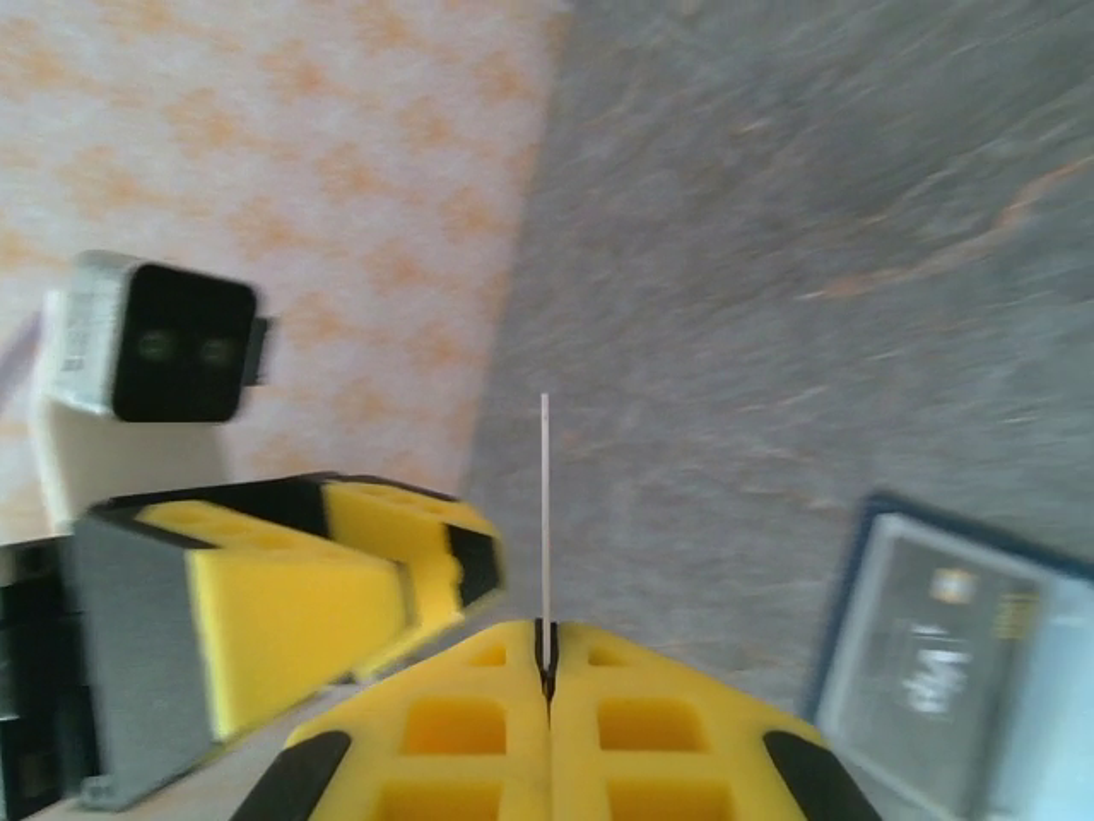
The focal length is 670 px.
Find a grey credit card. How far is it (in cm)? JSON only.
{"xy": [932, 685], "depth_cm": 24.0}
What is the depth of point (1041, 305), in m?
0.240
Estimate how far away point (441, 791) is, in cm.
5.7
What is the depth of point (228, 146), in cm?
58.1
